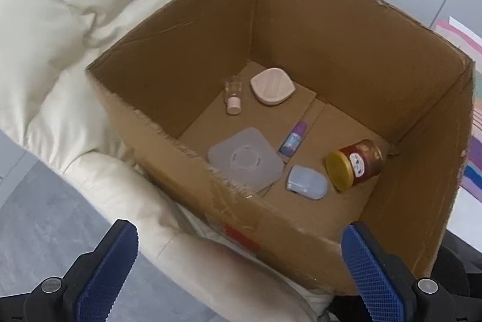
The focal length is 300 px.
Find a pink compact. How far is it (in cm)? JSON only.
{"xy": [273, 85], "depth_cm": 45.4}
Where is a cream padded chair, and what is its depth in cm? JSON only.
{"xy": [58, 23], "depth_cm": 29.0}
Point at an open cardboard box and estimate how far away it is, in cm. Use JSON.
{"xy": [337, 52], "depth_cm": 37.8}
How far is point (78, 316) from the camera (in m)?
0.061
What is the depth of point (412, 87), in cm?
33.7
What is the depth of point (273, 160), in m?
0.383
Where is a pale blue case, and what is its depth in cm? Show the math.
Pixel: (307, 184)
Edge pixels: (302, 196), (313, 169)
Size in pixels = sqrt((313 - 302)^2 + (196 - 169)^2) = 29 px
Actual size ≈ 4.0 cm
Distance from the camera = focal length * actual size / size in pixels = 300 * 4.0 / 29 = 41.4 cm
